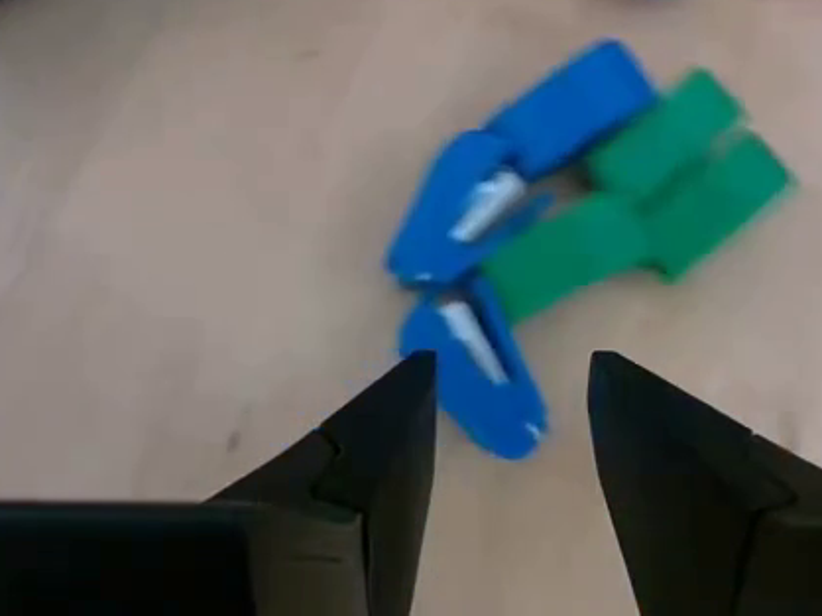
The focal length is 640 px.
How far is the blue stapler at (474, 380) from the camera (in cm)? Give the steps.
Physical size: about 3.9 cm
Opposite edges: (436, 300), (512, 460)
Size in the image = sqrt((512 - 436)^2 + (460 - 300)^2) = 177 px
Distance from the camera = focal length * physical size / size in the image = 640 * 3.9 / 177 = 14.1 cm
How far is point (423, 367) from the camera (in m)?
0.098
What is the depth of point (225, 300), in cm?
15.0
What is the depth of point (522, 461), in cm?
15.3
